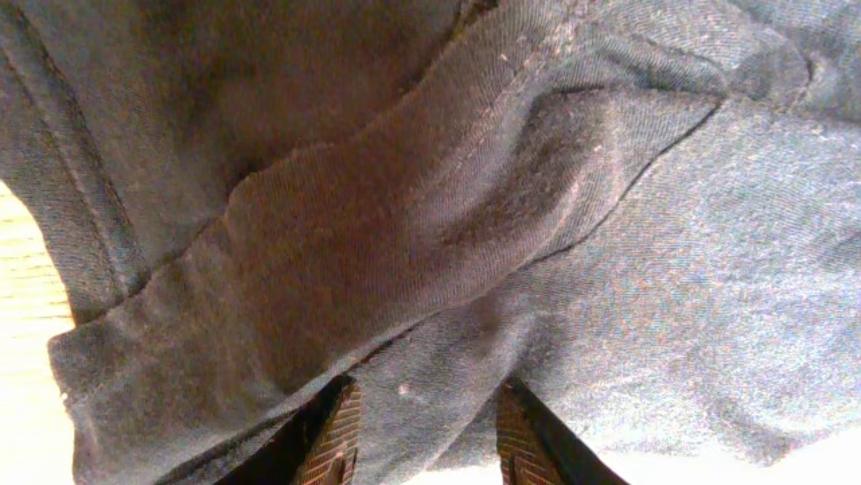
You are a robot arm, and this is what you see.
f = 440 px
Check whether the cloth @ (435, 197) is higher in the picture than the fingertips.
yes
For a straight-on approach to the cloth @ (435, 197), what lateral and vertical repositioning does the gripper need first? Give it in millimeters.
right by 1 mm and up by 43 mm
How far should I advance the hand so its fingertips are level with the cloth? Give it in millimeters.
roughly 9 mm
